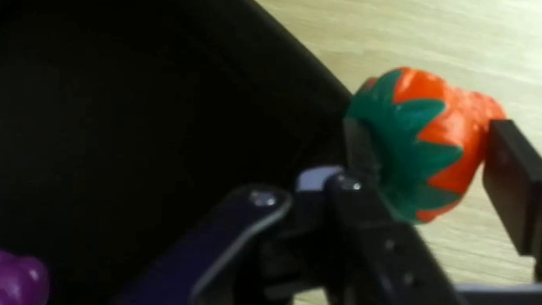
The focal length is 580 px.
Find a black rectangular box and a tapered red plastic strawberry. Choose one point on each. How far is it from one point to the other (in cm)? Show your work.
Black rectangular box: pixel (104, 92), depth ≈ 22.9 cm
Tapered red plastic strawberry: pixel (425, 143), depth ≈ 15.4 cm
Difference across the image ≈ 11.4 cm
Depth difference = 22.9 − 15.4 = 7.5 cm
Distance = √(difference across the image² + depth difference²) = √(11.4² + 7.5²) = 13.6 cm
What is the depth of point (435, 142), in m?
0.154
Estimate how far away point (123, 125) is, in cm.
22.7
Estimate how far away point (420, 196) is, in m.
0.159
